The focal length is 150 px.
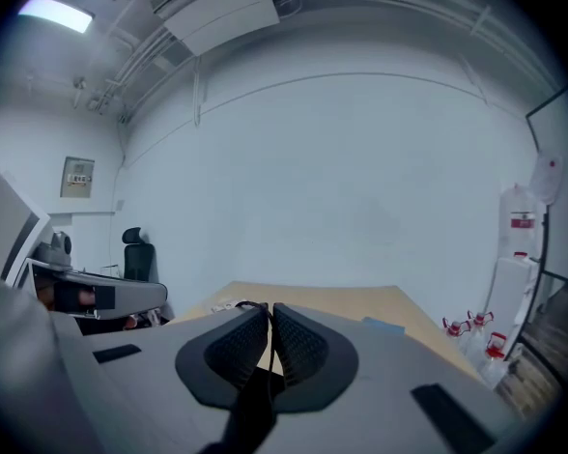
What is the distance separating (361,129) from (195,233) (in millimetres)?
1303

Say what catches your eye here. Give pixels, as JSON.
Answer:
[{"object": "thin black drawstring", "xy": [272, 330]}]

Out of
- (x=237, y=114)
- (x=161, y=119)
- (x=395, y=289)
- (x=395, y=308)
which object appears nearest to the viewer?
(x=395, y=308)

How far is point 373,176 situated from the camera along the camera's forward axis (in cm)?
70.2

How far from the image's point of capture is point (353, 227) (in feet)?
2.420

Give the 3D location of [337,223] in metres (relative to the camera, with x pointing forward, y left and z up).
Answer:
(0.757, -0.286, 0.018)

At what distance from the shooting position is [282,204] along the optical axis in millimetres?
826

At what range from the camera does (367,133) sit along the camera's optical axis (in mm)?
696

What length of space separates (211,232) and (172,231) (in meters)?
0.466

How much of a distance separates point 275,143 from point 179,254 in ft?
3.772

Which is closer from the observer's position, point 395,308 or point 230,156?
point 395,308

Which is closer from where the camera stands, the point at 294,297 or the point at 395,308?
the point at 395,308

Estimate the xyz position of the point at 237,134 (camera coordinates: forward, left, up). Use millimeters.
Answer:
(888, 317, 647)

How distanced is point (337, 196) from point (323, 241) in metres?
0.251

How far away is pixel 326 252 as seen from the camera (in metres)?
0.774

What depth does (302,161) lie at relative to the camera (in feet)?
2.595

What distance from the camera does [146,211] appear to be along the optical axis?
1.182m

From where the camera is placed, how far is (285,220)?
0.824m
